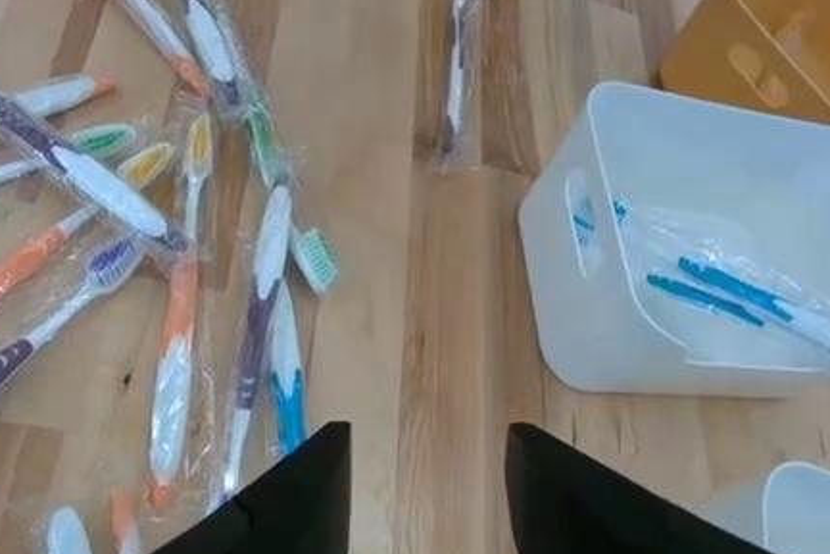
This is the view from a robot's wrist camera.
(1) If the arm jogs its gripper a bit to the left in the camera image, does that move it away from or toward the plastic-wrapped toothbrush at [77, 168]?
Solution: Toward.
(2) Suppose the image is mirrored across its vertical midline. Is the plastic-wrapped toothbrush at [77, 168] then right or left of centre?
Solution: Right.
